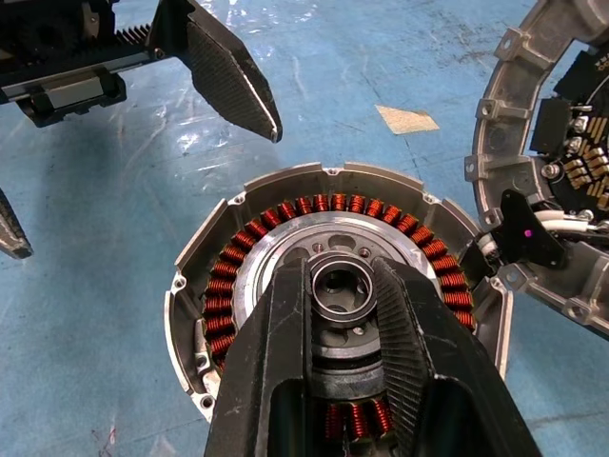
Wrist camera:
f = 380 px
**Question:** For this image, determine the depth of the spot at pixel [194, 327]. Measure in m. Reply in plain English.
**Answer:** Somewhere near 0.105 m.

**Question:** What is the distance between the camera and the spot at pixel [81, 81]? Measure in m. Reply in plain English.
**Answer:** The spot at pixel [81, 81] sits about 0.134 m away.

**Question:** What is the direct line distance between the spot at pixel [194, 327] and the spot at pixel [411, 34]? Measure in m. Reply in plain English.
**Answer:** Straight line: 0.245 m.

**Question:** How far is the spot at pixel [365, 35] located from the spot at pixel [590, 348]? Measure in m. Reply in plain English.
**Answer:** Somewhere around 0.227 m.

